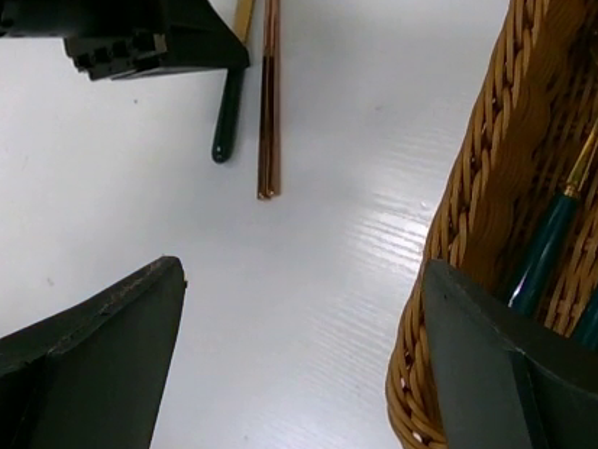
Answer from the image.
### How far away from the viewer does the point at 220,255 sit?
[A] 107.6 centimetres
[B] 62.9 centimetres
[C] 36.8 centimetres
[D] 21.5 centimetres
[C]

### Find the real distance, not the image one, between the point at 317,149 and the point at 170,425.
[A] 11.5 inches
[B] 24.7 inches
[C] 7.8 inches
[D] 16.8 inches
[C]

